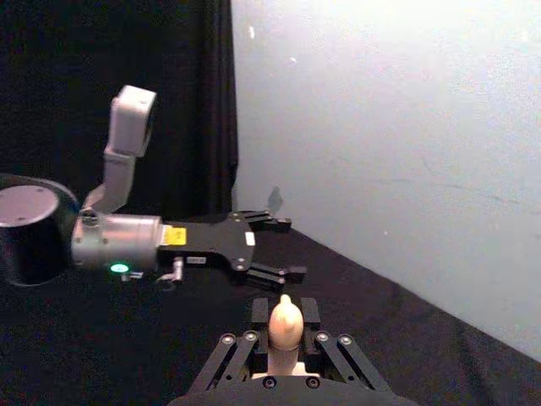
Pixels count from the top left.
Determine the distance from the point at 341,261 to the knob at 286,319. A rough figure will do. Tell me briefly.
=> About 49 centimeters, straight-line.
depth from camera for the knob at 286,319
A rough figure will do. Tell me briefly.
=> I'd estimate 14 centimeters.
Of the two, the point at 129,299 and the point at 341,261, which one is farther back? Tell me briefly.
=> That's the point at 341,261.
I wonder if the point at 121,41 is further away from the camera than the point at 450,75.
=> Yes
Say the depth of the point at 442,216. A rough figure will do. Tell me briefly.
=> The depth is 47 centimeters.
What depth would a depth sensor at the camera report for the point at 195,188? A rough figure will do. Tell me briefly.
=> 101 centimeters from the camera.
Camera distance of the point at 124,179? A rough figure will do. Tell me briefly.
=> I'd say 28 centimeters.
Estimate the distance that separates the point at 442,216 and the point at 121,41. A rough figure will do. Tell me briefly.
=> ~81 centimeters
